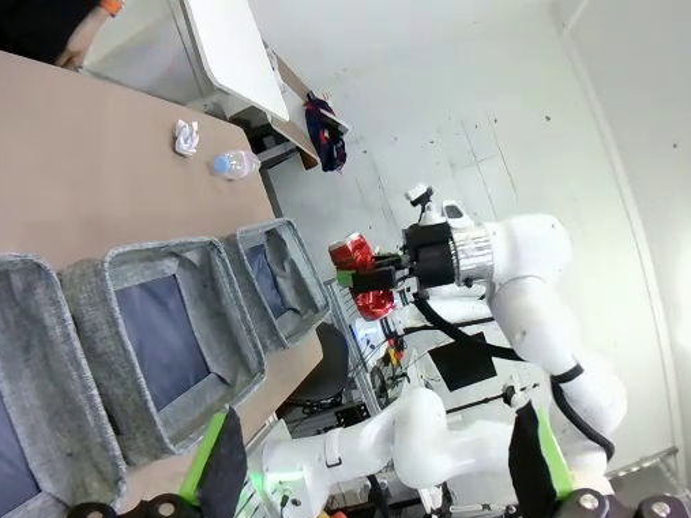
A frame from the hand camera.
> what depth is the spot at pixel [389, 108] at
about 353.9 cm
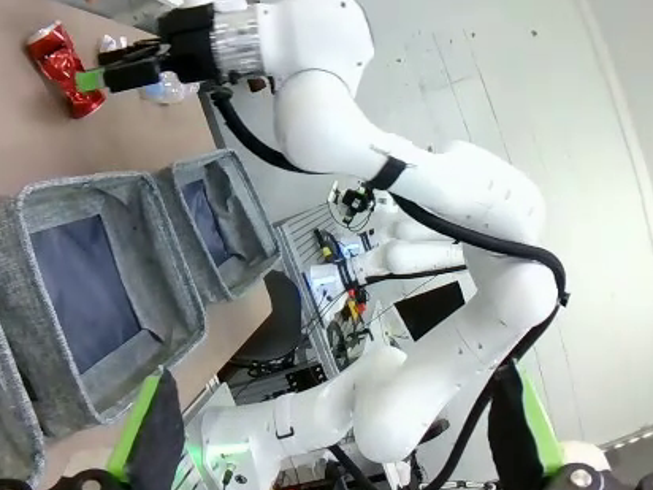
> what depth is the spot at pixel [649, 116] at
about 290.3 cm
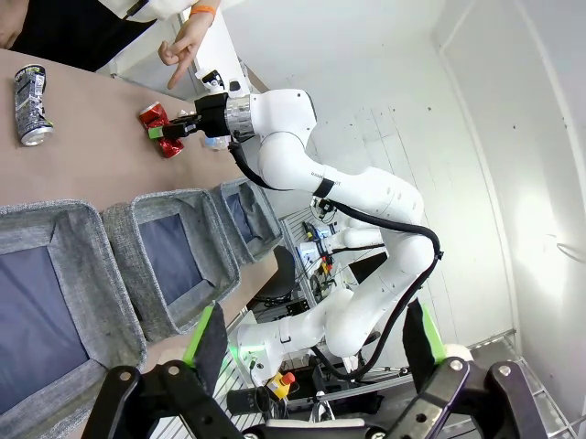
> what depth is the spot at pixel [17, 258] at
about 29.4 cm
